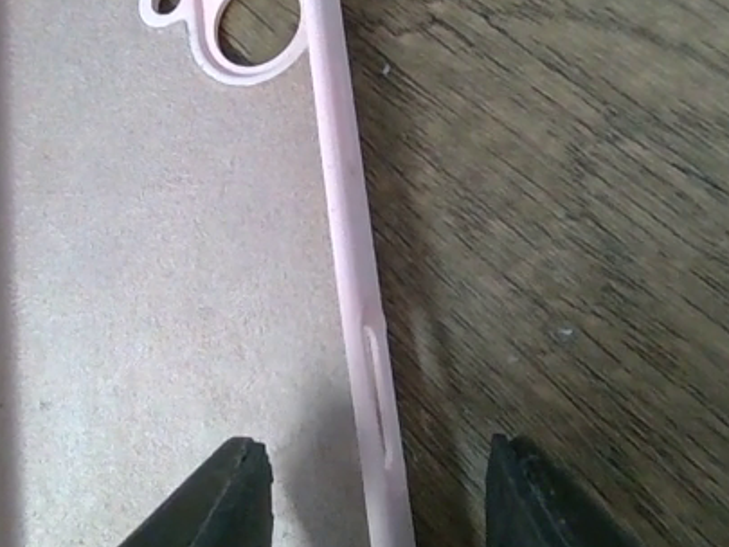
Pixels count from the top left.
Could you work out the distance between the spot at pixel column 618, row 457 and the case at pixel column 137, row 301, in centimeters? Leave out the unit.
8.1
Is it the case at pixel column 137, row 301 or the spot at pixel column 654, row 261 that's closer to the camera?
spot at pixel column 654, row 261
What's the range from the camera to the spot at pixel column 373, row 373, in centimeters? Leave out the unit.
10.2
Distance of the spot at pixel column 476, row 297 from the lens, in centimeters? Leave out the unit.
10.4
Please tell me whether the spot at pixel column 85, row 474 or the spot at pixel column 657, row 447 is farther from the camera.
spot at pixel column 85, row 474
